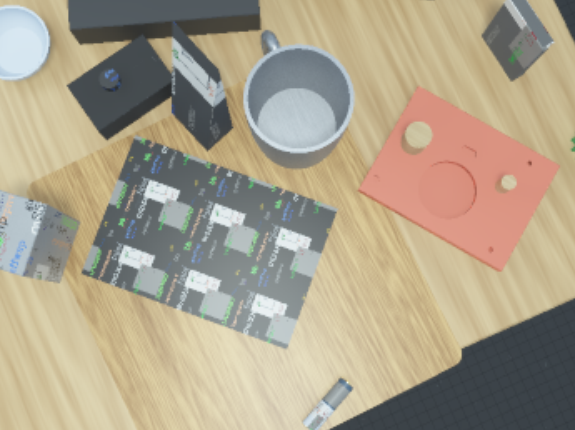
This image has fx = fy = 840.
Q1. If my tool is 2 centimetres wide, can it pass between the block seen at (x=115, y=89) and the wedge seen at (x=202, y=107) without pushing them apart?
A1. No

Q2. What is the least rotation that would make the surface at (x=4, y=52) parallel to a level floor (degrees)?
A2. Roughly 2 deg

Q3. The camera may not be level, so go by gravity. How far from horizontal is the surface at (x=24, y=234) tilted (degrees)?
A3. Roughly 0 deg

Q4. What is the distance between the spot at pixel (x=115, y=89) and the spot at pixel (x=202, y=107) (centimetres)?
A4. Roughly 9 centimetres

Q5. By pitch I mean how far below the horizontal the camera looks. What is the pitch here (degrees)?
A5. Roughly 83 deg

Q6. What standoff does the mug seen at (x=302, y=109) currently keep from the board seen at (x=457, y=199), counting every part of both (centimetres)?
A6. Roughly 4 centimetres

